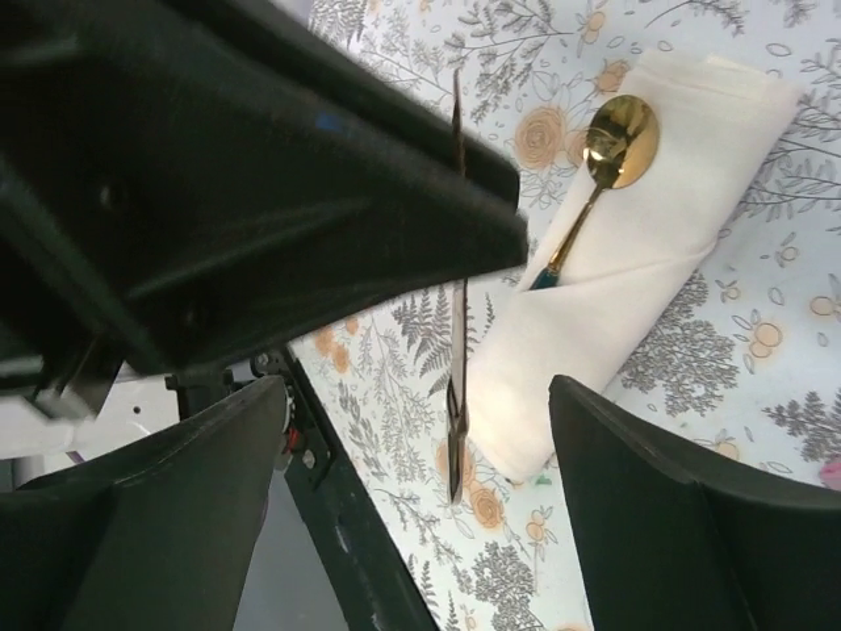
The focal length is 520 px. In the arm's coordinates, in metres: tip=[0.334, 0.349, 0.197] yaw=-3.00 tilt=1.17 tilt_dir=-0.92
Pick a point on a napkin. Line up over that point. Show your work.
Napkin: pixel (723, 112)
Going straight down, the gripper lands at: (416, 387)
Gap right in the picture ≈ 0.037 m
Gap up in the picture ≈ 0.115 m
Picture right, in the arm's axes = (cos(yaw), sin(yaw)) = (cos(-3.00), sin(-3.00)) = (-0.990, -0.141)
Picture up, in the arm's axes = (-sin(yaw), cos(yaw)) = (0.141, -0.990)
Move = gap right × picture right + gap up × picture up = 0.037 × (-0.990, -0.141) + 0.115 × (0.141, -0.990) = (-0.020, -0.119) m
New position = tip + move = (0.334, 0.349) + (-0.020, -0.119) = (0.314, 0.230) m
Distance to move = √((-0.020)² + (-0.119)²) = 0.121 m
Lined up before moving (within 0.02 m)? 0.121 ≥ 0.02, so no
